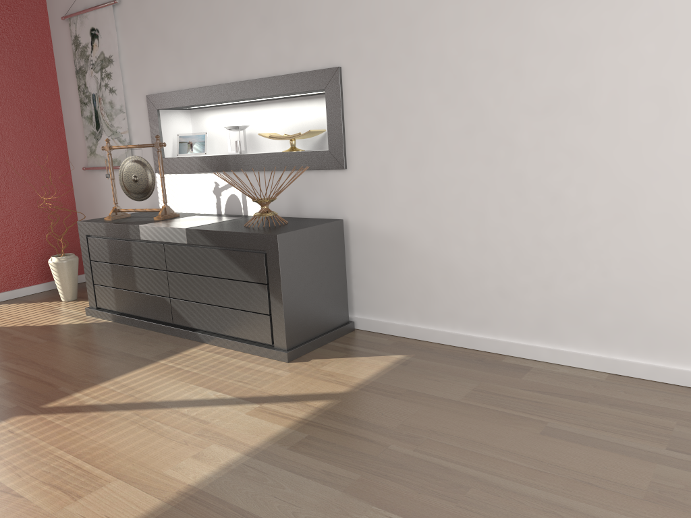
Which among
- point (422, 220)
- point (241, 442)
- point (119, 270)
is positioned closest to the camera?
point (241, 442)

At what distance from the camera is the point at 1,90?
4249mm

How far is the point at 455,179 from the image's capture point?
2.75 metres

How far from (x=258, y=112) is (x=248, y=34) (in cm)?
53

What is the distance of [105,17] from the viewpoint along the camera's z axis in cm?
404

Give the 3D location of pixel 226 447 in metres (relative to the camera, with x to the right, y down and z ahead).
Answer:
(-0.41, 0.65, 2.05)

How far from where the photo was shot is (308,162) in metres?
3.23

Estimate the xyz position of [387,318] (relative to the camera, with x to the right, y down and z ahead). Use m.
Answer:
(0.22, 0.31, 3.13)

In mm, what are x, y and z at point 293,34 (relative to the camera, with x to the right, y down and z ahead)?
(-271, -1179, 3144)

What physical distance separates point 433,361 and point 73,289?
2.78 m

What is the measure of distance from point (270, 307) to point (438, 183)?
99 centimetres

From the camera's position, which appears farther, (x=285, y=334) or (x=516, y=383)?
(x=285, y=334)

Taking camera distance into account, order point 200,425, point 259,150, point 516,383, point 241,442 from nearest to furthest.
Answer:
point 241,442 → point 200,425 → point 516,383 → point 259,150

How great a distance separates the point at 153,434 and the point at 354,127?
1.73m

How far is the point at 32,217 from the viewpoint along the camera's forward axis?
4.49 metres

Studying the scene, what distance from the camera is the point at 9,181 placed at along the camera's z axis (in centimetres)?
434

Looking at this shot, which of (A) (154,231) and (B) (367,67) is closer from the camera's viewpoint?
(B) (367,67)

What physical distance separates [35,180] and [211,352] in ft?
8.06

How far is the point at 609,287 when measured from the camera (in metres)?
2.43

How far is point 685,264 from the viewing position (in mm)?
2254

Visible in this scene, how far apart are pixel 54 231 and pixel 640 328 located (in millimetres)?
4125

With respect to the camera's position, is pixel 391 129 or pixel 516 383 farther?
pixel 391 129

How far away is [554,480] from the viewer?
1750mm
